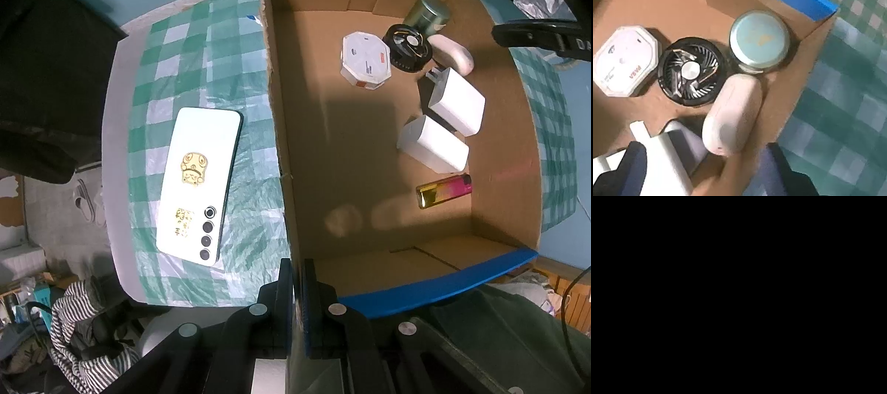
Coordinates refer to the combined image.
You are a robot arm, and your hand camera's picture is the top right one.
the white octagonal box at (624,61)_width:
7.0 centimeters.
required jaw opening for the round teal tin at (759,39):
4.6 centimeters.
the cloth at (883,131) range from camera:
23.6 centimeters.
